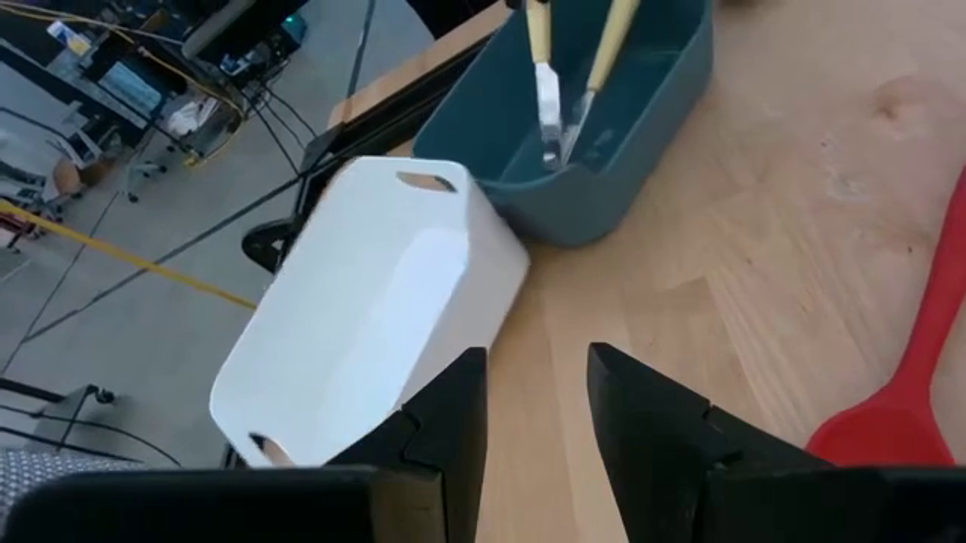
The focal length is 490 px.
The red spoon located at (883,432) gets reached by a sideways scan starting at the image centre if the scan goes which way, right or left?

right

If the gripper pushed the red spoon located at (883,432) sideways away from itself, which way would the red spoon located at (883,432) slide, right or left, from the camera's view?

right

